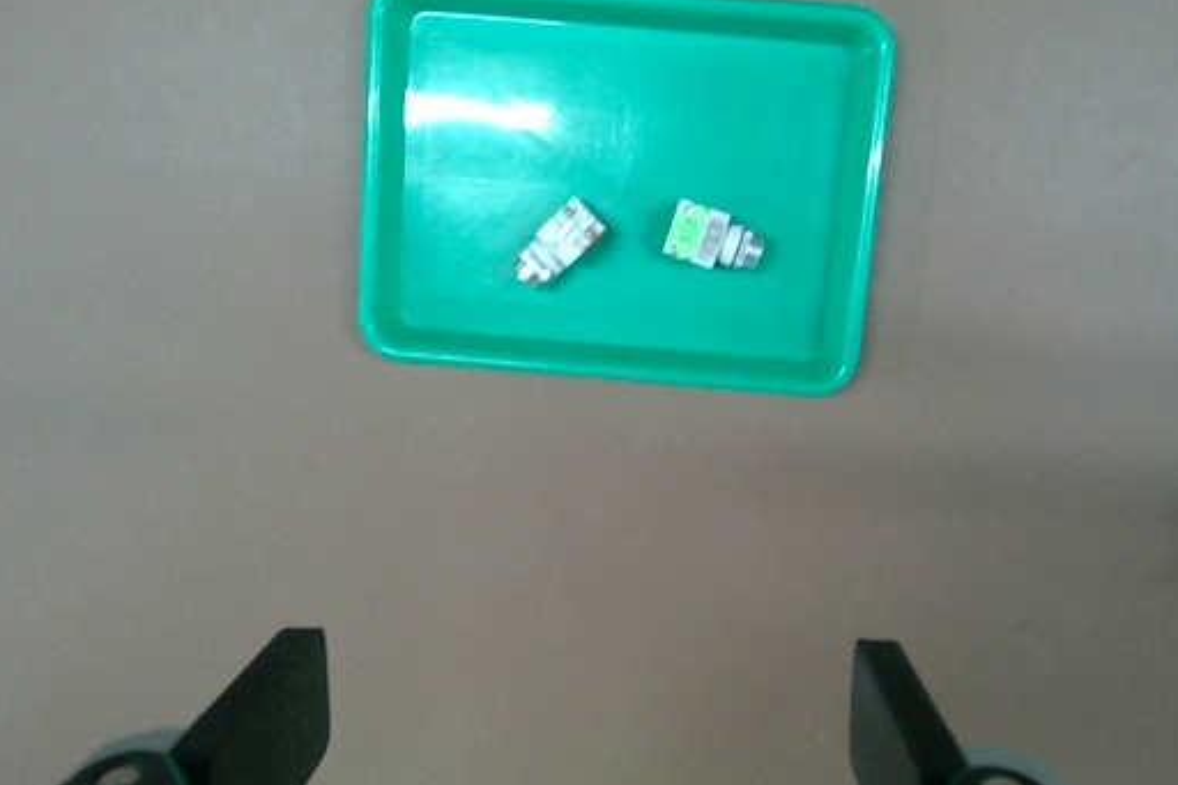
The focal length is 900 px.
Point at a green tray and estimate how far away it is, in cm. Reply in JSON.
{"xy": [518, 95], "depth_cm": 59.5}
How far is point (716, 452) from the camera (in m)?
0.635
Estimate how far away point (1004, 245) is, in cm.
60.9
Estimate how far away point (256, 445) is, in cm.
63.7
